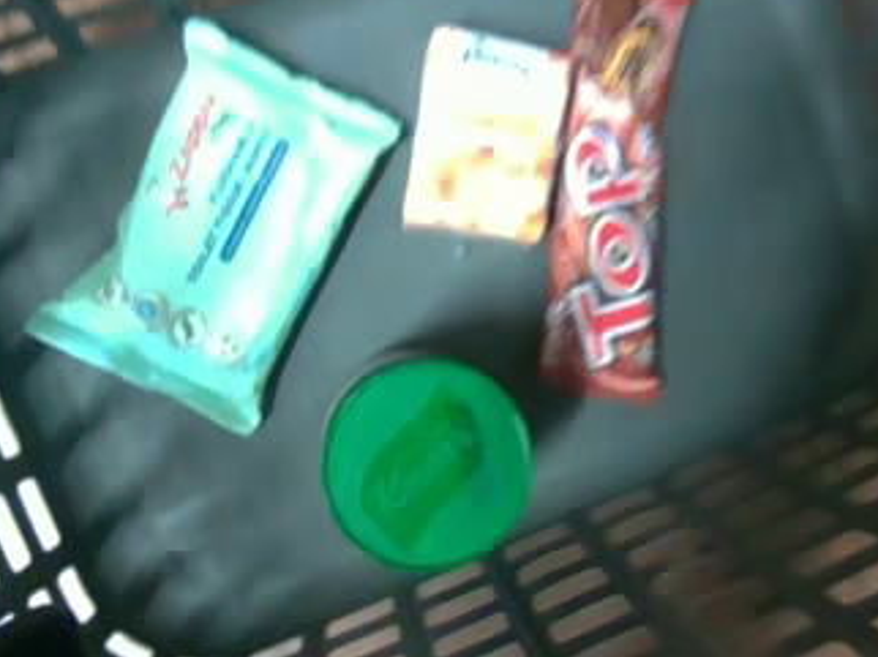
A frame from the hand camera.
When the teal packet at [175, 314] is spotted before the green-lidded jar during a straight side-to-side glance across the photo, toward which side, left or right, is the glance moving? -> right
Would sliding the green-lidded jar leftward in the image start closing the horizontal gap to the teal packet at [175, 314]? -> yes
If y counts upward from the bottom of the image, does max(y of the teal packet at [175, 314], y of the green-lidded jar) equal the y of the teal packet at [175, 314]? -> yes
